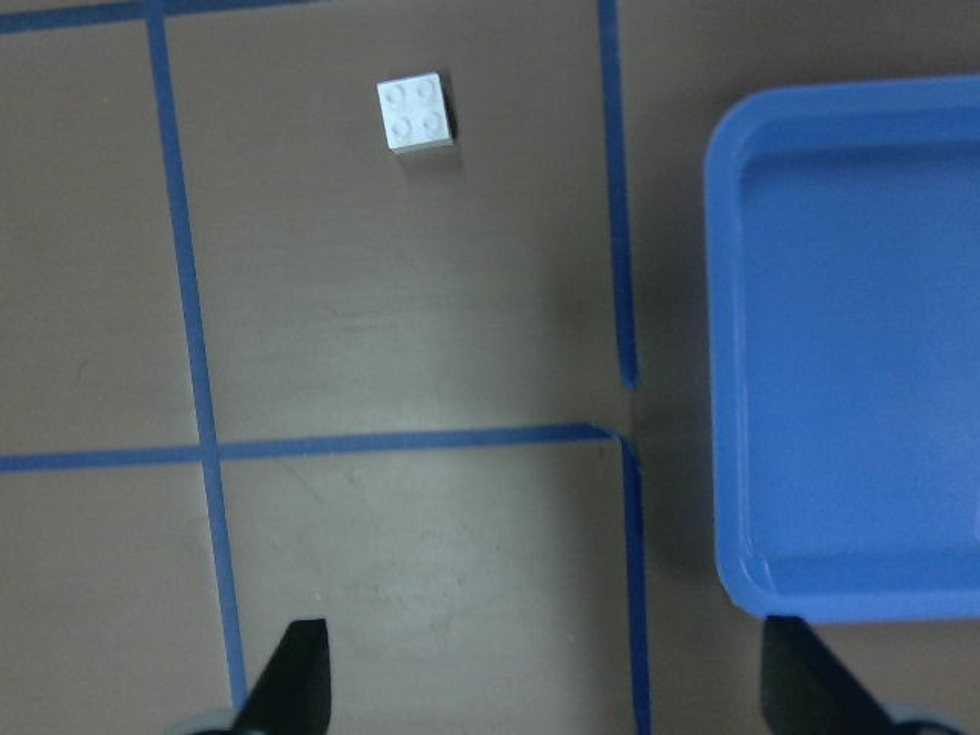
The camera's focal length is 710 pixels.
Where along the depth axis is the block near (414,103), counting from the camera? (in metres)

0.36 metres

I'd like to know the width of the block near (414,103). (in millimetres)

32 millimetres

